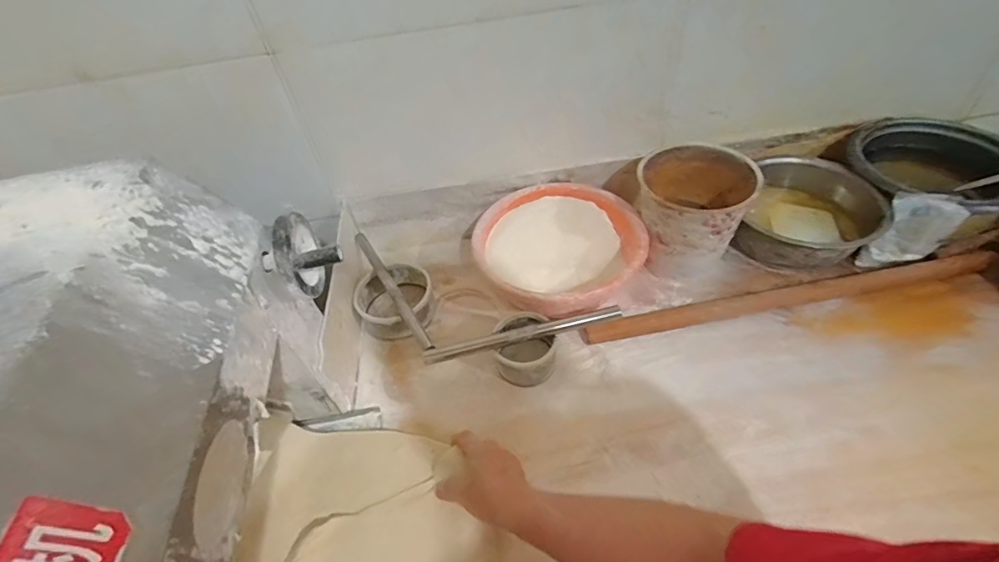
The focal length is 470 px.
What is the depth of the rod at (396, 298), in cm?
76.5
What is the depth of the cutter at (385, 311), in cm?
81.3
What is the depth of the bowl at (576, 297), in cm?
80.9
